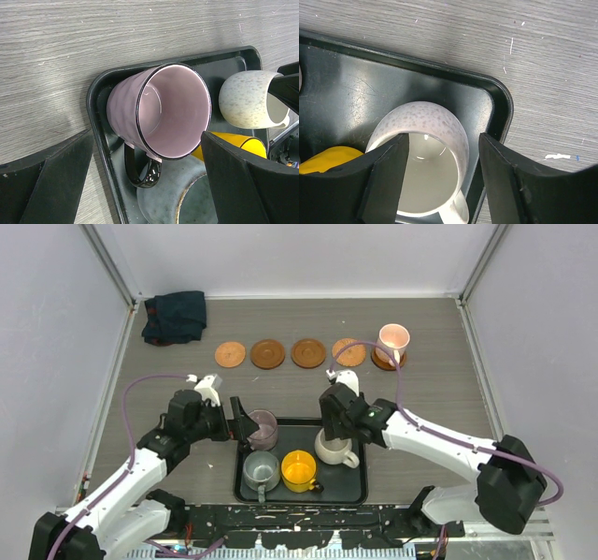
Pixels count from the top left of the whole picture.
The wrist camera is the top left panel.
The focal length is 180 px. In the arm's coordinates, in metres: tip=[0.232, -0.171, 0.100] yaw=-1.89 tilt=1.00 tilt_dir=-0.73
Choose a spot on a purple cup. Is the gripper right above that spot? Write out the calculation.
Purple cup: at (173, 109)
Going straight down, the gripper lands at: (123, 129)
Offset right in the image ≈ 0.070 m
Offset up in the image ≈ 0.021 m
Image right, in the arm's axes = (cos(yaw), sin(yaw)) = (cos(-1.89), sin(-1.89)) = (-0.314, -0.949)
Image up, in the arm's axes = (-sin(yaw), cos(yaw)) = (0.949, -0.314)
Move = offset right · image right + offset up · image up = 0.070 · (-0.314, -0.949) + 0.021 · (0.949, -0.314) = (-0.002, -0.073) m
Goal = tip + move = (0.232, -0.171) + (-0.002, -0.073) = (0.230, -0.244) m
Distance to move = √((-0.002)² + (-0.073)²) = 0.073 m
Lined up (within 0.02 m)? 0.073 ≥ 0.02, so no
